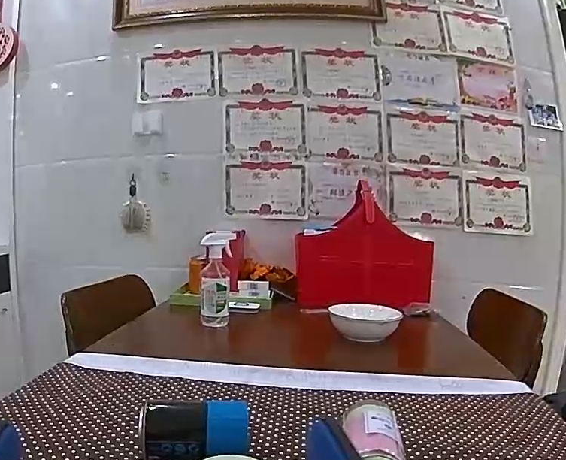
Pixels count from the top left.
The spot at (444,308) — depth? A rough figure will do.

Looks like 155 centimeters.

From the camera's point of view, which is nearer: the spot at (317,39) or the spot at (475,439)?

The spot at (475,439), it seems.

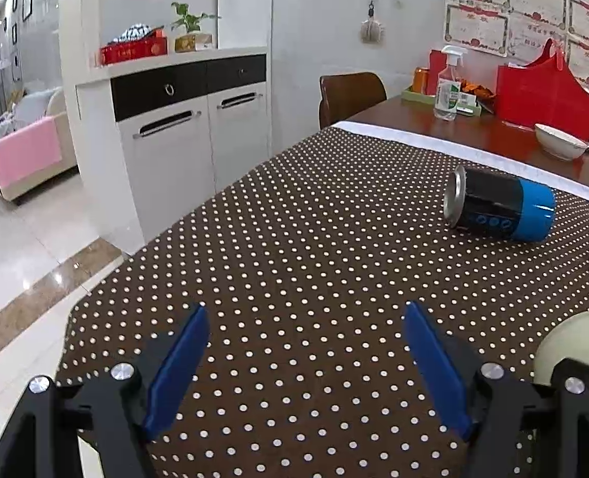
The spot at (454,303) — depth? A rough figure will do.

Looks like 22 centimeters.

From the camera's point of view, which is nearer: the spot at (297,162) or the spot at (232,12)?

The spot at (297,162), it seems.

